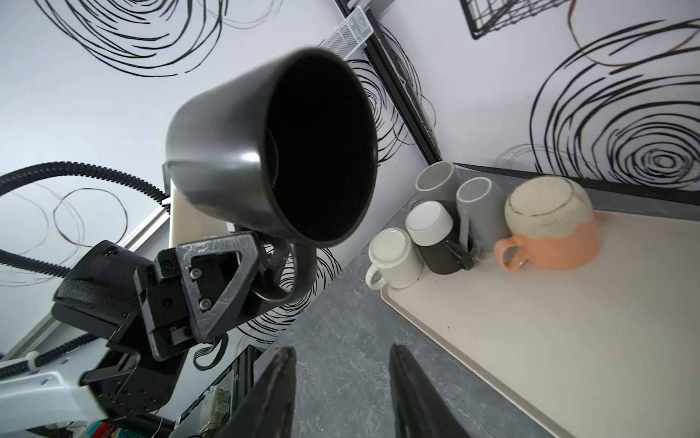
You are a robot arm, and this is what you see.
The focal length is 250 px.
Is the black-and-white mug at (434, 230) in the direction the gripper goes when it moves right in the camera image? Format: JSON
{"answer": "yes"}

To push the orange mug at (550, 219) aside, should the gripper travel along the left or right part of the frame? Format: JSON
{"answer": "right"}

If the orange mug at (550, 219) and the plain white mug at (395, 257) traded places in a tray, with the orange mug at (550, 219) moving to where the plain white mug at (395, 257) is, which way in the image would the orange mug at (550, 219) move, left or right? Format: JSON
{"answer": "left"}

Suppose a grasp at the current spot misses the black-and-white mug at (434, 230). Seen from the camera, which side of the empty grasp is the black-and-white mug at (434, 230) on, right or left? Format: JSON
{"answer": "right"}

